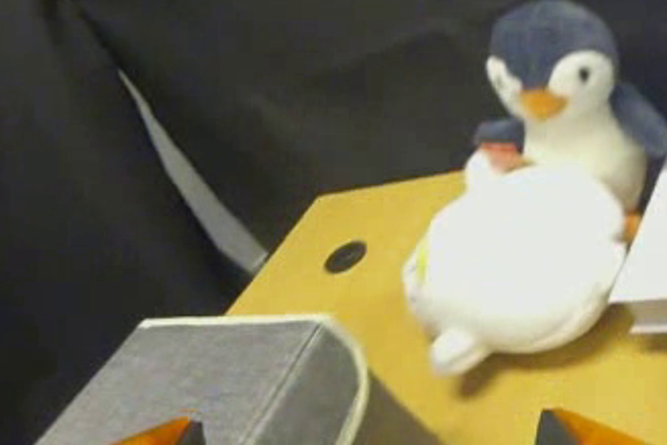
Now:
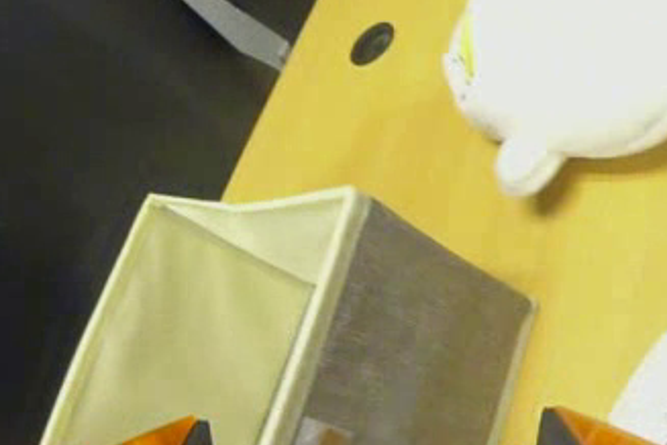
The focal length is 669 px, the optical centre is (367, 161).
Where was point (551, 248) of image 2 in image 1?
[469, 419]
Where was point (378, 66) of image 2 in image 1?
[347, 274]
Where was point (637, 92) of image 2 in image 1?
[552, 296]
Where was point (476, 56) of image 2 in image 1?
[429, 263]
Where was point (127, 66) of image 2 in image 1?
[119, 231]
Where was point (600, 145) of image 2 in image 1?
[519, 339]
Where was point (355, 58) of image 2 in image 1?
[328, 267]
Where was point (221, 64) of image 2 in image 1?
[203, 258]
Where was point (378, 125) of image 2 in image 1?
[339, 315]
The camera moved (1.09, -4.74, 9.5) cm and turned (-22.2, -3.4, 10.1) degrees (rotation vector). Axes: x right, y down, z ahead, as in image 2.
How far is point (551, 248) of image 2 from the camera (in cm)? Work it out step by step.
Same point in image 1: (469, 419)
Lens distortion: too large to triangulate
Depth: about 38.3 cm
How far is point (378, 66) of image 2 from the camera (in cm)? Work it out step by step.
Same point in image 1: (347, 274)
Lens distortion: too large to triangulate
Depth: about 62.9 cm
